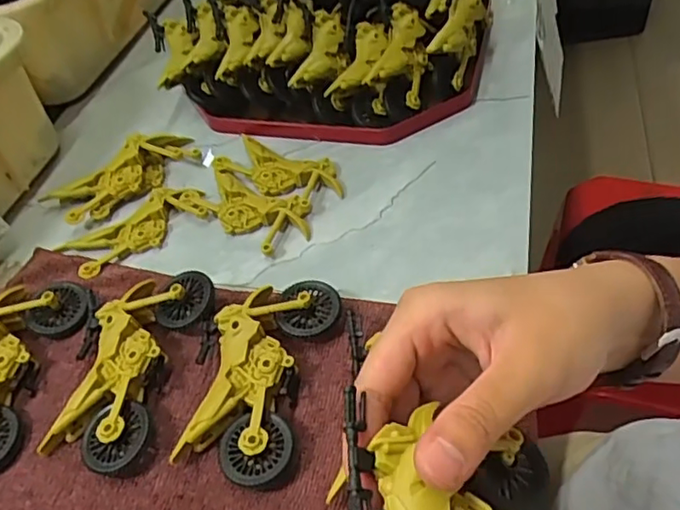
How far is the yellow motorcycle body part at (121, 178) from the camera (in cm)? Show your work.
Endpoints: (65, 218), (193, 139)
Actual size ~ 11.1 cm
Size in the image = sqrt((193 - 65)**2 + (218 - 139)**2) = 150 px
Focal length ~ 610 px
Depth = focal length * actual size / size in the image = 610 * 11.1 / 150 = 45.1 cm
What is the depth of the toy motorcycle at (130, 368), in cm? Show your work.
Endpoints: (191, 271), (92, 471)
Actual size ~ 12.3 cm
Size in the image = sqrt((191 - 92)**2 + (471 - 271)**2) = 223 px
Depth = focal length * actual size / size in the image = 610 * 12.3 / 223 = 33.6 cm
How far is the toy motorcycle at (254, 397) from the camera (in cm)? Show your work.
Endpoints: (305, 280), (237, 484)
Actual size ~ 11.5 cm
Size in the image = sqrt((305 - 237)**2 + (484 - 280)**2) = 215 px
Depth = focal length * actual size / size in the image = 610 * 11.5 / 215 = 32.6 cm
